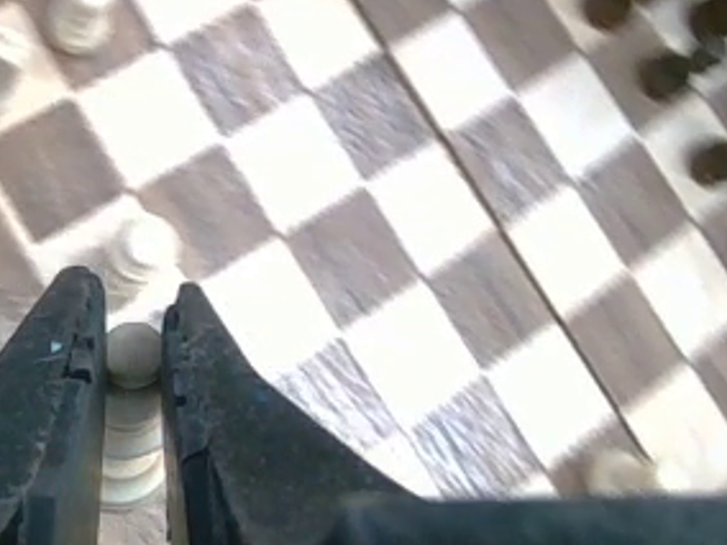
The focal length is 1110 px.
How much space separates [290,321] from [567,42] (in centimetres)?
12.8

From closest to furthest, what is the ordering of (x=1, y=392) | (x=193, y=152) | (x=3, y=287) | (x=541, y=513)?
1. (x=541, y=513)
2. (x=1, y=392)
3. (x=3, y=287)
4. (x=193, y=152)

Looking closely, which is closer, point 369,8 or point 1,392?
point 1,392

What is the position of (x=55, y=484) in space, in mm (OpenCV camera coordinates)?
(-23, 16, 81)

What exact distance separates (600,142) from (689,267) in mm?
45

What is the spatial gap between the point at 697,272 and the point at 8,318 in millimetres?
204

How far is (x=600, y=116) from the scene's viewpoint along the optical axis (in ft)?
1.153

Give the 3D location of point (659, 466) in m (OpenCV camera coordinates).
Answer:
(0.080, 0.053, 0.334)

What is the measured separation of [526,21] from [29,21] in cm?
15.2

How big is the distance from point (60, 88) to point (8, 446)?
0.216 metres

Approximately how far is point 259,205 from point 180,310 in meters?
0.175

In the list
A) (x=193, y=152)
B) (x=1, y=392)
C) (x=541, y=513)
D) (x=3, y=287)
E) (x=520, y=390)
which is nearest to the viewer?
(x=541, y=513)

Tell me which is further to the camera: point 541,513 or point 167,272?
point 167,272

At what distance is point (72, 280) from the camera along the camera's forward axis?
0.138 meters

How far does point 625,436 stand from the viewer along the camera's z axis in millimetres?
334

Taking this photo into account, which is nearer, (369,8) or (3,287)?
(3,287)

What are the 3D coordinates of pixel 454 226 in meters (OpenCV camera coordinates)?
(0.024, -0.014, 0.325)

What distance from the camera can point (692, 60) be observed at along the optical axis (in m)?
0.346

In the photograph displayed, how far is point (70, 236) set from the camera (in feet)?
0.918

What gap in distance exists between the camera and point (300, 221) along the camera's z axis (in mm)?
306

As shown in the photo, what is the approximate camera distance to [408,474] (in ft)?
1.003

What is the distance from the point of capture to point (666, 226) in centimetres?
35.4

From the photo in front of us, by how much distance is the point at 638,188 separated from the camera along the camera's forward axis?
1.154 feet
